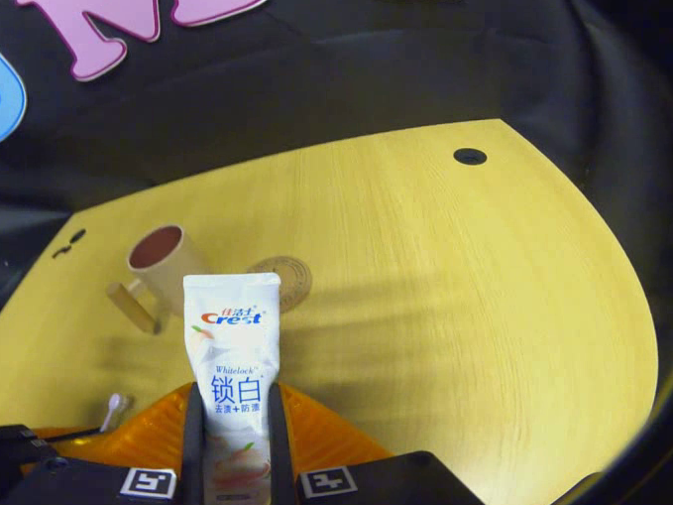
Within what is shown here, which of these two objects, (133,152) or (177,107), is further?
(133,152)

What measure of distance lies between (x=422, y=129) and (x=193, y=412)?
59.8 cm

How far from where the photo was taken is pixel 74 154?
18.24 inches

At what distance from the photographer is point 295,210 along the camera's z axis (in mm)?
454

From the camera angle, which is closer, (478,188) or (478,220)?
(478,220)

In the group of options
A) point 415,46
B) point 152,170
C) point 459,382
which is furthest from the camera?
point 152,170

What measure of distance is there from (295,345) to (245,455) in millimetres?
188

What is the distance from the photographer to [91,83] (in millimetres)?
348

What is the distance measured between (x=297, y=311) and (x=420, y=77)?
0.462m

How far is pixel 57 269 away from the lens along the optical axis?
49.8cm

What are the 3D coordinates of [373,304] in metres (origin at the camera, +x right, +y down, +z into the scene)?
(0.038, 0.057, 0.312)

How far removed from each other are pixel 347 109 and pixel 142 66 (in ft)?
1.163

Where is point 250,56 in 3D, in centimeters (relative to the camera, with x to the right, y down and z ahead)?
(-10.4, -34.3, 39.3)

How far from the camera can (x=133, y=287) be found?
28.9 cm

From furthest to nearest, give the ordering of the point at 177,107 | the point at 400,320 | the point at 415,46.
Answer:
the point at 177,107 > the point at 415,46 > the point at 400,320

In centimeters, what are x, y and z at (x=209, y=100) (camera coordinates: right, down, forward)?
(-19.3, -29.3, 44.9)

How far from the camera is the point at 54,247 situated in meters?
0.581

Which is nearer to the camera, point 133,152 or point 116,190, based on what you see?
point 133,152

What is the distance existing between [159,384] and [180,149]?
48.2 cm

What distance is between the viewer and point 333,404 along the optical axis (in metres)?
0.242

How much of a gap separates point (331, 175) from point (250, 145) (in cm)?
18.1

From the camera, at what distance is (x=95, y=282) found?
1.416 feet

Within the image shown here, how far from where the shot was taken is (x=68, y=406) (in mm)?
250
